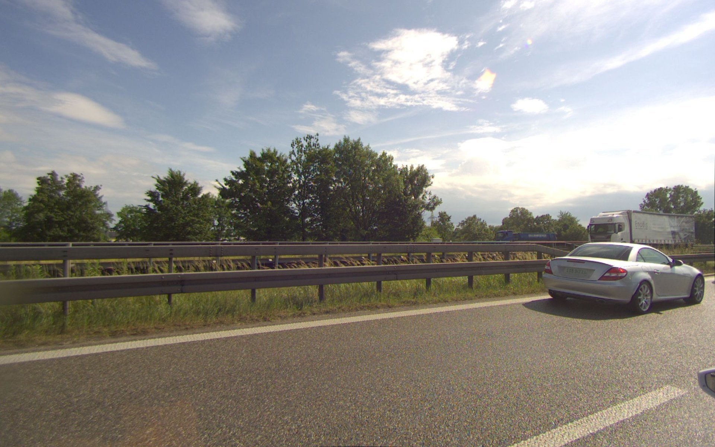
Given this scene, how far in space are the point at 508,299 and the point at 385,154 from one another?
27100mm

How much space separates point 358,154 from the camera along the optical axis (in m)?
32.9

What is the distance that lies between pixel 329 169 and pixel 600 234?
26582 millimetres

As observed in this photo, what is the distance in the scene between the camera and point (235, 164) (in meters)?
30.8

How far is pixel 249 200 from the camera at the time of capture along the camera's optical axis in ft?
102

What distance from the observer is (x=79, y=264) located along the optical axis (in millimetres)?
6281

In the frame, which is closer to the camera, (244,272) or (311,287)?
(244,272)

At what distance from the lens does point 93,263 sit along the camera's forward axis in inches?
287

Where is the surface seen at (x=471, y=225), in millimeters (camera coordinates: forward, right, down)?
(78305, 23777, -92)

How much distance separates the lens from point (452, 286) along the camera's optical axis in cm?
867

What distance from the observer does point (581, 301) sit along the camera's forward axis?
750cm

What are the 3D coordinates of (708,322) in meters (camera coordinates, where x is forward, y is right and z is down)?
(6.06, 5.76, 1.54)

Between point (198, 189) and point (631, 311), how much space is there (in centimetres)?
3727

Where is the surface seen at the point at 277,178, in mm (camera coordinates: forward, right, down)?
(33701, -7630, -4178)

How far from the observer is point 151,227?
33.6 metres

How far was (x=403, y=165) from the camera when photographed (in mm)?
38975

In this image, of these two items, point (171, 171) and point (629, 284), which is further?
point (171, 171)

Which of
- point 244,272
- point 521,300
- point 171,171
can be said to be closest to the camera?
point 244,272

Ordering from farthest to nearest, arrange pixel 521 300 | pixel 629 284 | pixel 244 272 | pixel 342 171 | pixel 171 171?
pixel 171 171 → pixel 342 171 → pixel 521 300 → pixel 629 284 → pixel 244 272

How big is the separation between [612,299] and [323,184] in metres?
27.3

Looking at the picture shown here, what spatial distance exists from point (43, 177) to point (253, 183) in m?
21.0

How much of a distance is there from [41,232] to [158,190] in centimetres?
1041

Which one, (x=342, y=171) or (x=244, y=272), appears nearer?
(x=244, y=272)
